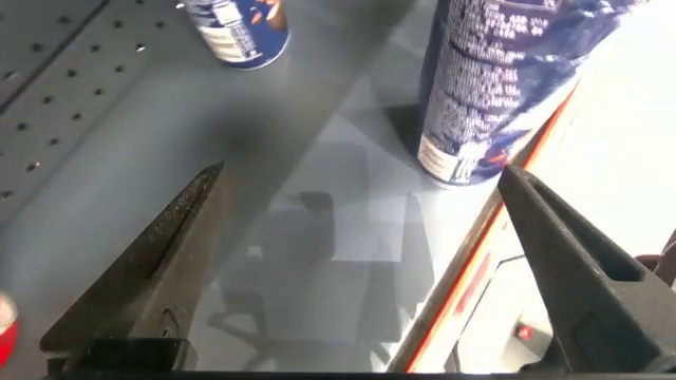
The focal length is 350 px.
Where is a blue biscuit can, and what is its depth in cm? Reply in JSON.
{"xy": [243, 27], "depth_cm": 23.2}
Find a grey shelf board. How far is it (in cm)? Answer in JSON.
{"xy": [343, 232], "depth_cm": 22.4}
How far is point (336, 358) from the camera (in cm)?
20.1
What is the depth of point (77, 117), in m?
0.263
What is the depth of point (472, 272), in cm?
20.6
